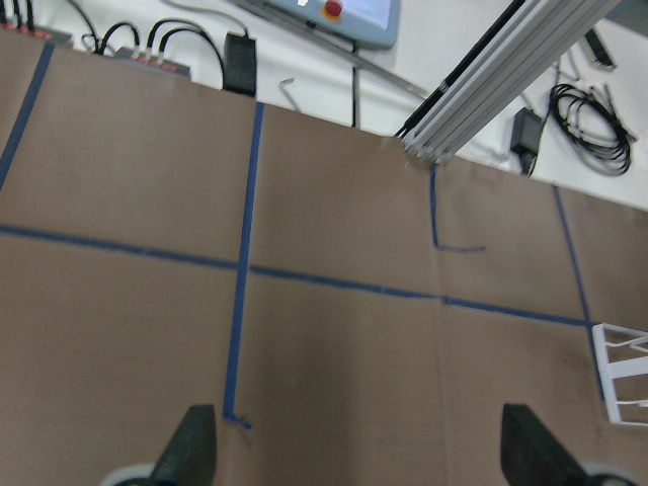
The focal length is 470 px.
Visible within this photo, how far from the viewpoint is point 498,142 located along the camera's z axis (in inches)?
34.03

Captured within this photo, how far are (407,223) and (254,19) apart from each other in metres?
0.421

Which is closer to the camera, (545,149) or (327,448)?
(327,448)

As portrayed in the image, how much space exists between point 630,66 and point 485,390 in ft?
3.541

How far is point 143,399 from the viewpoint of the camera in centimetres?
41.8

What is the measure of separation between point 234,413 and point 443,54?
779 mm

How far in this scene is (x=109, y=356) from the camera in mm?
421

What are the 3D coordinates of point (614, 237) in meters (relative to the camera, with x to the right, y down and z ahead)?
(0.465, -0.012, 0.759)

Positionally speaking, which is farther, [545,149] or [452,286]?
[545,149]

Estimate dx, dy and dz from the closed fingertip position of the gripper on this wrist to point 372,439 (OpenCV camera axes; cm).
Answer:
(3.4, 14.2, 32.0)

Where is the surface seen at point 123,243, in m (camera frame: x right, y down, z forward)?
(-0.201, -0.001, 0.464)

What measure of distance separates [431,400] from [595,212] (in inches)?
18.29

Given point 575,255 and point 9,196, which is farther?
point 575,255

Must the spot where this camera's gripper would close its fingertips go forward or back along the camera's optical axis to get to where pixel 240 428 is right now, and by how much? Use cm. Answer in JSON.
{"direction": "forward", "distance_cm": 27.8}

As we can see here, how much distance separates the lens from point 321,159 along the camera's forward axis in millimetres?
596

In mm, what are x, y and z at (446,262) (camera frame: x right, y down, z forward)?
(154, 23, 608)

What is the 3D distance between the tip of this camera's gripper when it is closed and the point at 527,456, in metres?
0.053

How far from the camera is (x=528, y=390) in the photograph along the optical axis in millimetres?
577

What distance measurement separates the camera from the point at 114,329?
0.431 meters

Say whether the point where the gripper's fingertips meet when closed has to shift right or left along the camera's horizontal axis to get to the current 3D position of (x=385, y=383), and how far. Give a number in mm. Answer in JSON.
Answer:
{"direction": "right", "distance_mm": 51}

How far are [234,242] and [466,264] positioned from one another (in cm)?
30.6

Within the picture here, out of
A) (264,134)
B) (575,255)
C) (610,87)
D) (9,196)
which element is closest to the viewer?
(9,196)

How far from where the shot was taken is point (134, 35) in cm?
61.8

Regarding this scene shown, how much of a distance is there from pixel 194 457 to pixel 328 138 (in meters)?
0.531

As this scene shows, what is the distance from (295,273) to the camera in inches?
20.53

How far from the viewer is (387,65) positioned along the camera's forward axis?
2.740 ft

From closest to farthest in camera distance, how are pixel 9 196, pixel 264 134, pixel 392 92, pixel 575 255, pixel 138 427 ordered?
pixel 138 427, pixel 9 196, pixel 264 134, pixel 575 255, pixel 392 92
